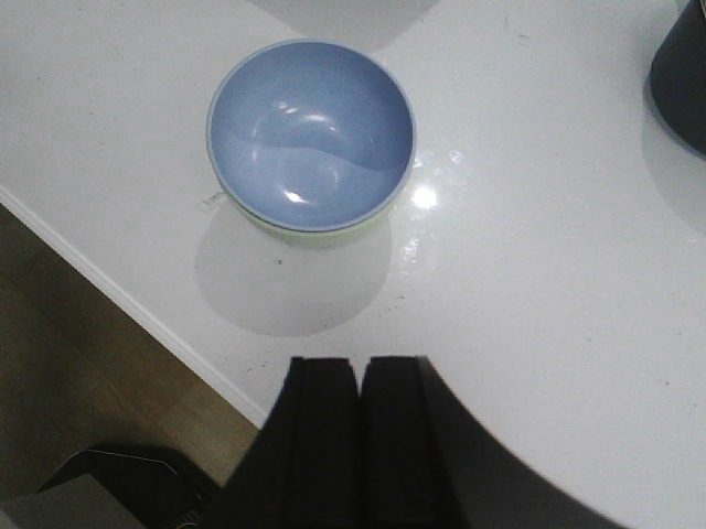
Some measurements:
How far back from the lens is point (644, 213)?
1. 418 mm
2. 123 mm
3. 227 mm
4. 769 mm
1
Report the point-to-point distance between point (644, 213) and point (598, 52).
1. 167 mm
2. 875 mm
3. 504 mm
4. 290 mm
1
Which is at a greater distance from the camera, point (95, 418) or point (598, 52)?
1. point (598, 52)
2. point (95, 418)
2
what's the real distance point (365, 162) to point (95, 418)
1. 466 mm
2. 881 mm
2
